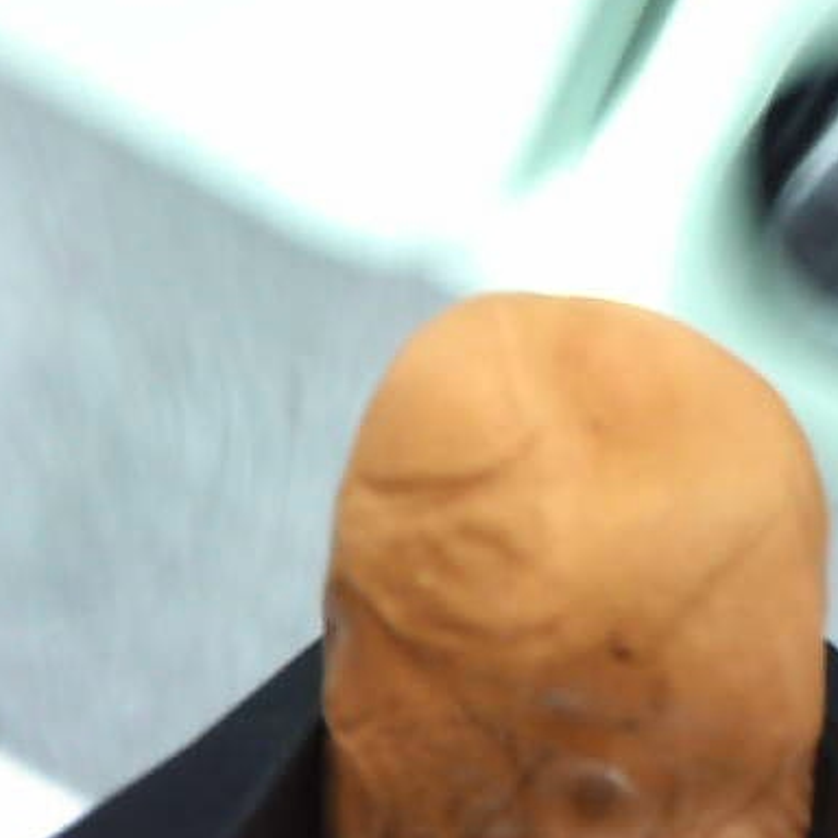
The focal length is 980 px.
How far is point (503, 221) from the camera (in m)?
0.173
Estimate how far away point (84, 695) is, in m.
0.287
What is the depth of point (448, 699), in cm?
7.6
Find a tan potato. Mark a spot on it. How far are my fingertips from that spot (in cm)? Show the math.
Where the fingertips would meet: pixel (560, 623), depth: about 12.3 cm
Tan potato: pixel (575, 585), depth: about 7.7 cm
Ahead = object depth - fingertip depth = 7.7 - 12.3 = -4.6 cm
Right of the fingertips: about 0.1 cm
Down from the fingertips: about -1.4 cm
Total distance = sqrt(ahead^2 + right^2 + down^2) = sqrt((-4.6)^2 + 0.1^2 + (-1.4)^2) = 4.8 cm
